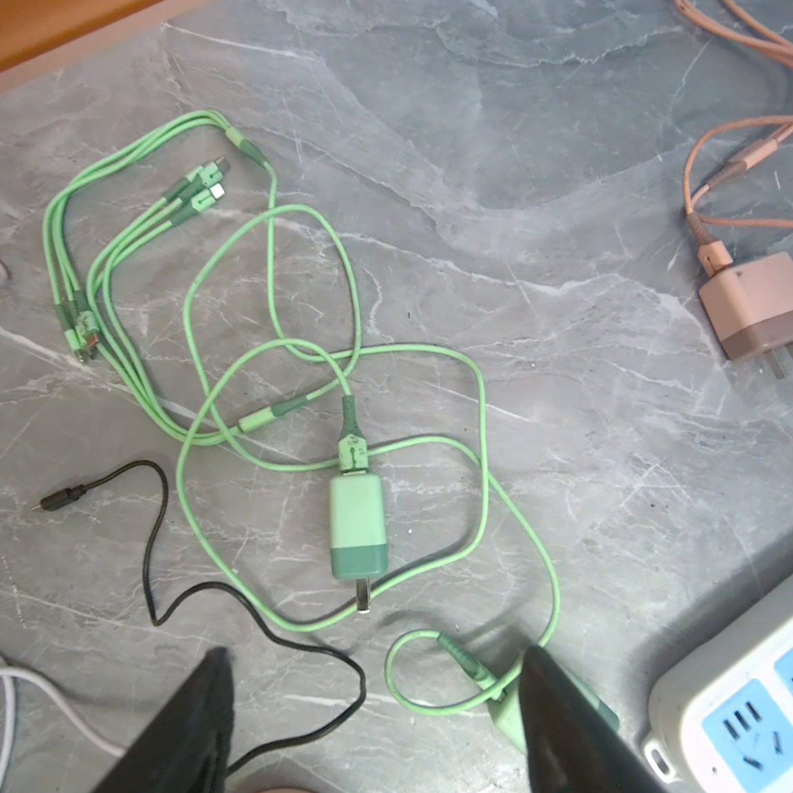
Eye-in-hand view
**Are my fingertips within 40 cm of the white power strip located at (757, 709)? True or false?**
True.

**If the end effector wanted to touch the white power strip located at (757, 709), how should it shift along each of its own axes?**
Right: 17.0 cm, down: 12.0 cm, forward: 6.7 cm.

